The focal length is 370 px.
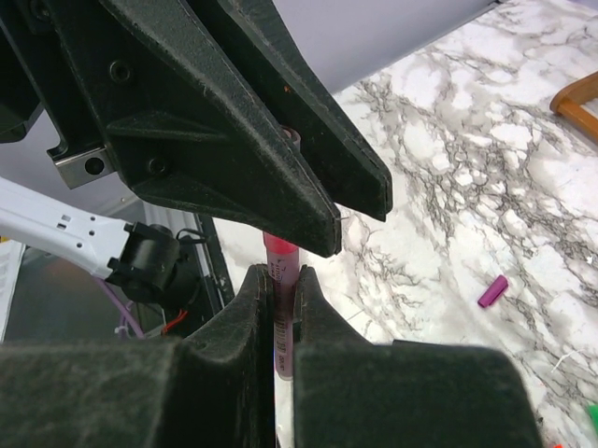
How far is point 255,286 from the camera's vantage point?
0.115 metres

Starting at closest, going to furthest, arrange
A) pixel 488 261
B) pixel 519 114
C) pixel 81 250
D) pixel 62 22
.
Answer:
pixel 62 22 → pixel 81 250 → pixel 488 261 → pixel 519 114

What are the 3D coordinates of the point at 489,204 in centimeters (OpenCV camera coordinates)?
(24.2, -2.8, 47.1)

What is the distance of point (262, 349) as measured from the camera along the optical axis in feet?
0.286

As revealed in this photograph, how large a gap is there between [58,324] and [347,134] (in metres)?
0.686

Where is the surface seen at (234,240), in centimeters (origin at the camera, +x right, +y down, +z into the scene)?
(-10.5, 2.2, 57.8)

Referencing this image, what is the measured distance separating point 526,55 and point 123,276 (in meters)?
0.678

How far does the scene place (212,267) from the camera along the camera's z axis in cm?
56.3

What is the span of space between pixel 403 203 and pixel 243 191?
1.451 ft

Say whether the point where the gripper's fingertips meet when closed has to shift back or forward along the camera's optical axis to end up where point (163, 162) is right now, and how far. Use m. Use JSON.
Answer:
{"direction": "back", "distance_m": 0.026}

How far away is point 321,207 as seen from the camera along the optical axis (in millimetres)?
83

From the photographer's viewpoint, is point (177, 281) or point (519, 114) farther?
point (519, 114)

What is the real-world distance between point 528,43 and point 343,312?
1.760ft

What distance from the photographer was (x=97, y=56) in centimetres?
10.1

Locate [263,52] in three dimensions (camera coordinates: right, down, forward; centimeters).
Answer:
(-0.9, -4.3, 9.0)

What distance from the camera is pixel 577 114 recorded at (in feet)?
1.549

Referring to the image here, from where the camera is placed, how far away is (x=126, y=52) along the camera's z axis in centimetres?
10.5

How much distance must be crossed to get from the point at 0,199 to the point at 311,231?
1.373 ft

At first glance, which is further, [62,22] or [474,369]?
[62,22]

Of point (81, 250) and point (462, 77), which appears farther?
point (462, 77)

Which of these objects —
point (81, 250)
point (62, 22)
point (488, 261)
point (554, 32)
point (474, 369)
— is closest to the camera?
point (474, 369)

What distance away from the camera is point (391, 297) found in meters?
0.450

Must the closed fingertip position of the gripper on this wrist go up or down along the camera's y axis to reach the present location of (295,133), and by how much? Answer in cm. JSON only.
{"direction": "up", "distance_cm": 4.3}

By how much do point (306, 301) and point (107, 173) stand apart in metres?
0.084

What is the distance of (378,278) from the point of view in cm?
46.8

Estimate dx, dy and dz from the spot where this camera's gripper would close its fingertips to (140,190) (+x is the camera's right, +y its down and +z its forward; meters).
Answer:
(-0.048, -0.031, -0.028)

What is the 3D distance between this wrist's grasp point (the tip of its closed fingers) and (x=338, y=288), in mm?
340
